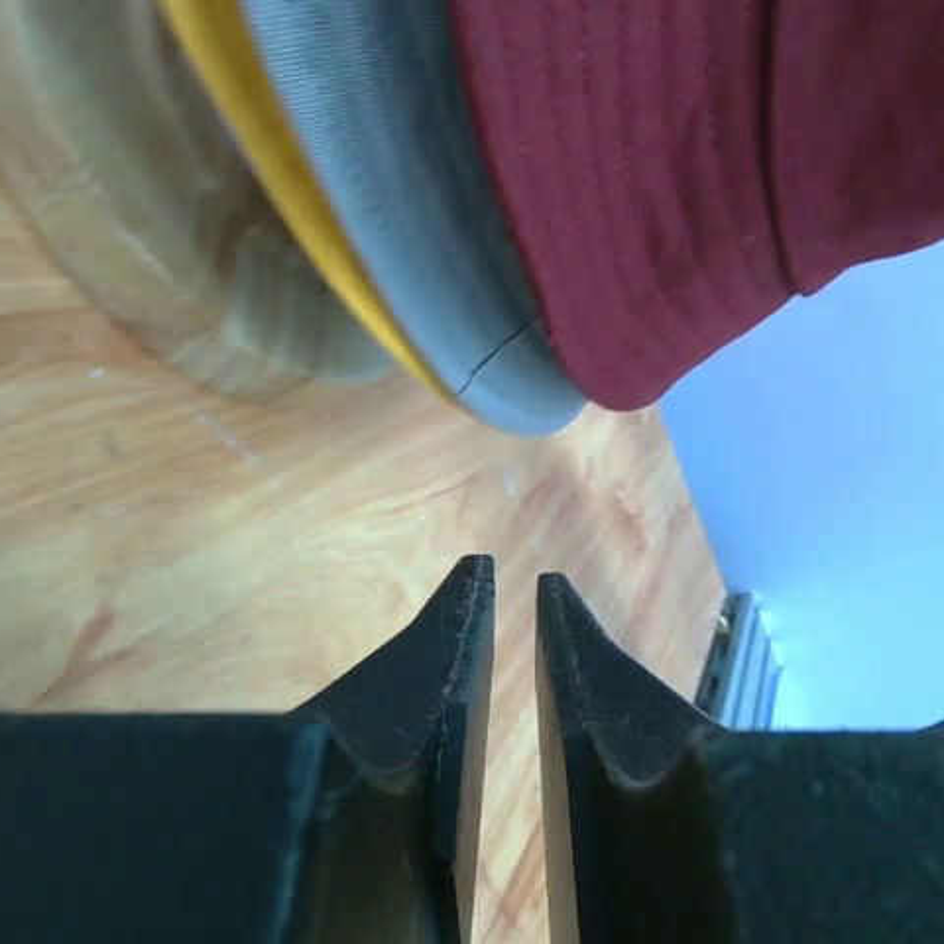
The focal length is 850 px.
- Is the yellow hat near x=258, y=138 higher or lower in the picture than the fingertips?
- In the picture, the yellow hat near x=258, y=138 appears higher than the fingertips.
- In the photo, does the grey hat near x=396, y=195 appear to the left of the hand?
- Yep
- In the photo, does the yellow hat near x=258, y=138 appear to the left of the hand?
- Yep
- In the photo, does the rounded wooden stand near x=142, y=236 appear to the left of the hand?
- Yep
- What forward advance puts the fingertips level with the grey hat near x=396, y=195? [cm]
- About 4.8 cm, forward only.
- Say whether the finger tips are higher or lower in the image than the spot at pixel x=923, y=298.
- The finger tips are lower in the image.
